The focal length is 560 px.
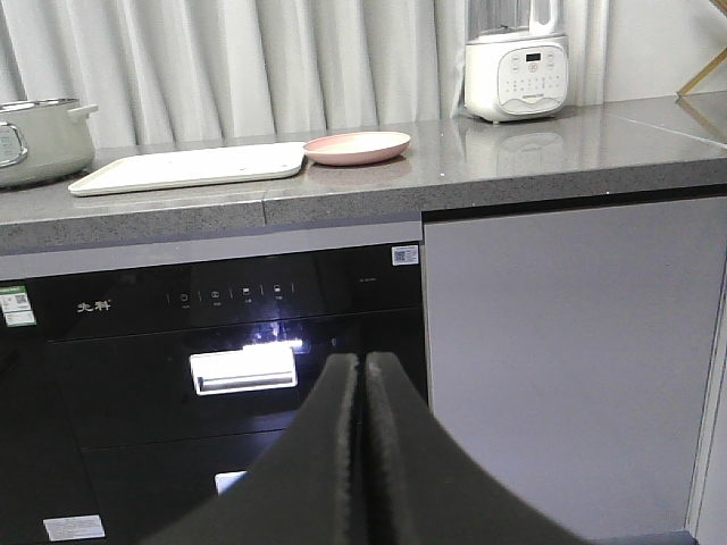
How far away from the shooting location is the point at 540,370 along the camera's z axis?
92.9cm

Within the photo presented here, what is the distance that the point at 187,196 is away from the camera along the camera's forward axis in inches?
33.66

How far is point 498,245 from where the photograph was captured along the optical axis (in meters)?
0.845

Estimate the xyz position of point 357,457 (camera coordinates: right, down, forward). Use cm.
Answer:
(-0.1, 3.8, 10.8)

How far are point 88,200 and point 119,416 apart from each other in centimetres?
35.7

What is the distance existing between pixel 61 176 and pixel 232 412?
55.1 cm

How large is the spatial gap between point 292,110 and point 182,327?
2.311 ft

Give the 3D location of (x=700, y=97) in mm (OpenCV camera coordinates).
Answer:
(790, -372, 1331)

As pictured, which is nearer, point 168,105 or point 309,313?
point 309,313

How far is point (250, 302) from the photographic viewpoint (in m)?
0.874

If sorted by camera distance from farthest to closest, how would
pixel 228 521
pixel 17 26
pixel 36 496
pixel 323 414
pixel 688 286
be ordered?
1. pixel 17 26
2. pixel 36 496
3. pixel 688 286
4. pixel 323 414
5. pixel 228 521

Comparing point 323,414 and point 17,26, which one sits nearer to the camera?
point 323,414

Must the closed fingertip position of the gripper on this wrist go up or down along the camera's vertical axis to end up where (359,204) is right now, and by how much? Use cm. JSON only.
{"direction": "up", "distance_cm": 10.3}

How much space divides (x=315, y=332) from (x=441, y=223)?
0.264 metres

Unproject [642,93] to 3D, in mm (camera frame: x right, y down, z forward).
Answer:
(684, -397, 1391)

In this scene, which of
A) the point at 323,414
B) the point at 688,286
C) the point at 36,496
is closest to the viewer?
the point at 323,414

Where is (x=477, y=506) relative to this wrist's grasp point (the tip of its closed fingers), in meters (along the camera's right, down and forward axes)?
(0.013, -0.001, -0.054)

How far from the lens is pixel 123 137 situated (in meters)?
1.405

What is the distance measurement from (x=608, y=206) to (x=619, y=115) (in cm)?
47.4

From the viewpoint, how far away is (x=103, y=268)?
842 millimetres

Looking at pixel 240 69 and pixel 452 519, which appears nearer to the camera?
pixel 452 519

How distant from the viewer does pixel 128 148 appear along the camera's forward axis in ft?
4.509

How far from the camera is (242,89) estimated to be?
1359mm

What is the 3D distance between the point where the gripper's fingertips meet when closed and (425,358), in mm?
817

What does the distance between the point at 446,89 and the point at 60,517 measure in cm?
120.7

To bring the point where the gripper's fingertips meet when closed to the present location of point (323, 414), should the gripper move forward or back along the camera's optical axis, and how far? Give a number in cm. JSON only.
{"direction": "back", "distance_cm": 3.1}

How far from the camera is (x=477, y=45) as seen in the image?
120.5cm
